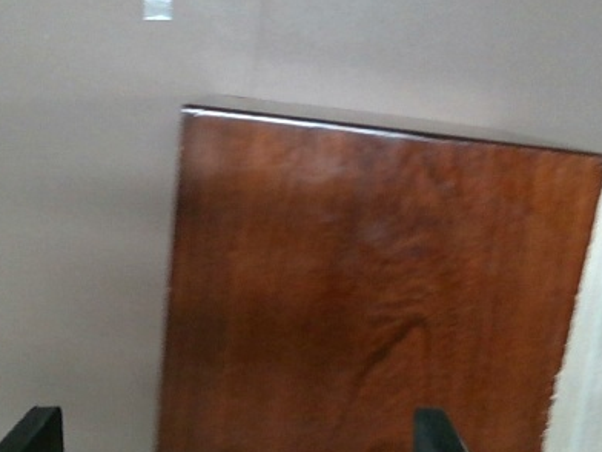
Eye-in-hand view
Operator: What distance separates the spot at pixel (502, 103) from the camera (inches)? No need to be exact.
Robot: 22 in
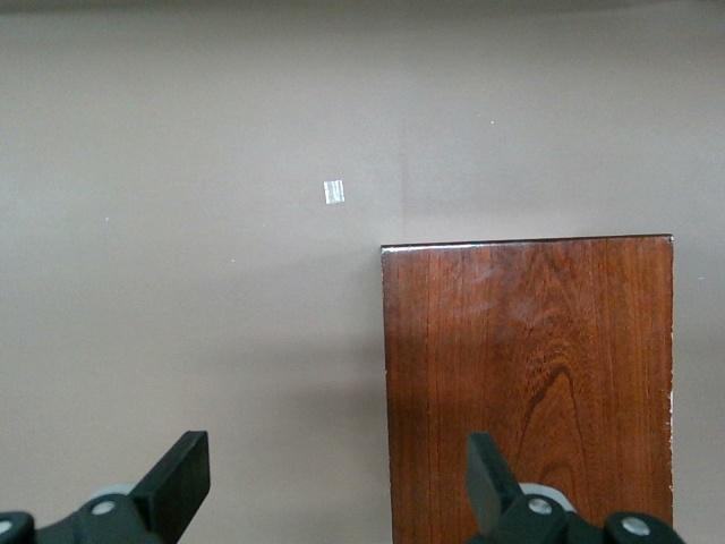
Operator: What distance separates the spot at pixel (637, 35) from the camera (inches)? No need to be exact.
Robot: 22 in
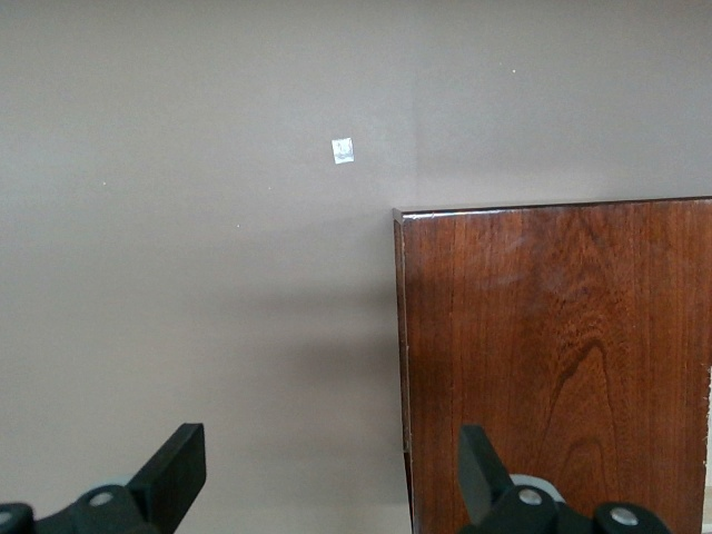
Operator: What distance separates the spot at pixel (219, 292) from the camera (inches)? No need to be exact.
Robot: 22 in
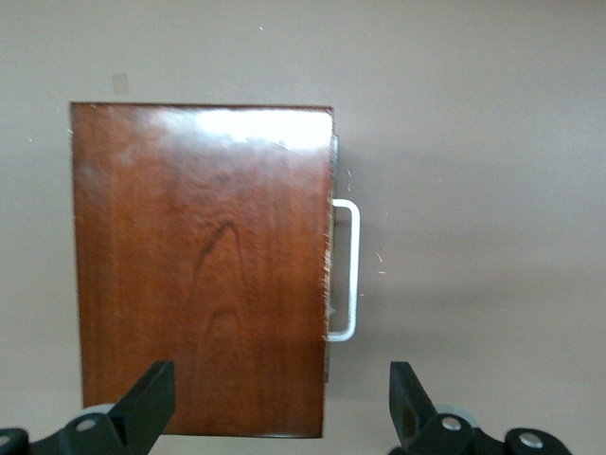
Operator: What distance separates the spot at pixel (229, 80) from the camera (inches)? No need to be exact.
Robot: 22 in
